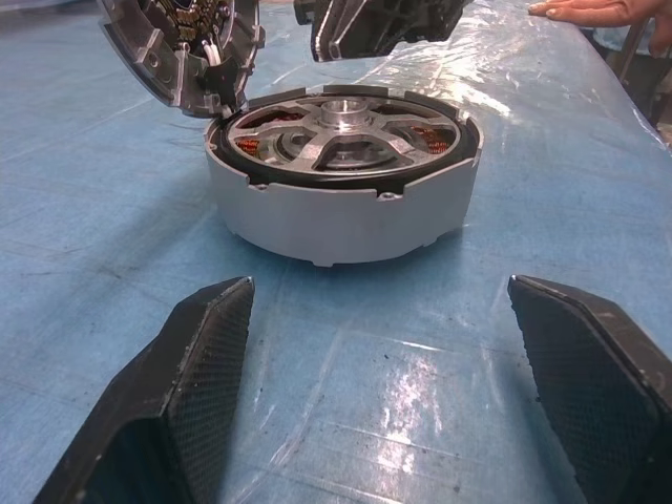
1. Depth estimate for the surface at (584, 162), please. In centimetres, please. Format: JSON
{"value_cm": 19.9}
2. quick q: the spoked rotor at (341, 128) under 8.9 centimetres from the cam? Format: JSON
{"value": false}
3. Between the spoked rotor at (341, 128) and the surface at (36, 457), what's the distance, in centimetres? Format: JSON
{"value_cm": 12.1}
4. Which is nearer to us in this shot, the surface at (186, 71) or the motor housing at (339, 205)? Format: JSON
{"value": "motor housing at (339, 205)"}
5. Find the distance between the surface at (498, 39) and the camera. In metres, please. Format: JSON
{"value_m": 0.411}
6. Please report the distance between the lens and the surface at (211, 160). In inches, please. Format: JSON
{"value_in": 5.0}
